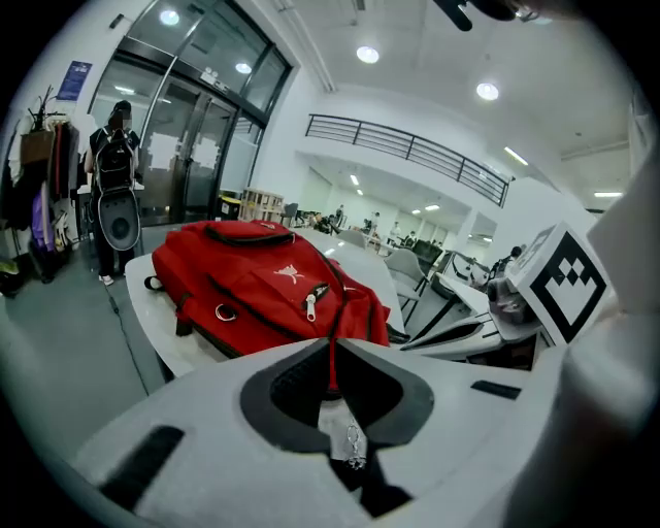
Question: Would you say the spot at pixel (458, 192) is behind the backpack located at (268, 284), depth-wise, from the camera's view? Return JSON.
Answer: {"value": true}

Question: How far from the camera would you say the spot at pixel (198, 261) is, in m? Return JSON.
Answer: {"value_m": 0.195}

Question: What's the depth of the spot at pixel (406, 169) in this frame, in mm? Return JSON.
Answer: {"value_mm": 3371}

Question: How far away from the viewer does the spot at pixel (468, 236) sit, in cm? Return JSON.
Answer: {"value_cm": 335.0}

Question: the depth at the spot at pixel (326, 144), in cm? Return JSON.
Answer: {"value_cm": 373.1}

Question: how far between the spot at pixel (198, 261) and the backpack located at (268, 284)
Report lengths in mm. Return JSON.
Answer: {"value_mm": 115}

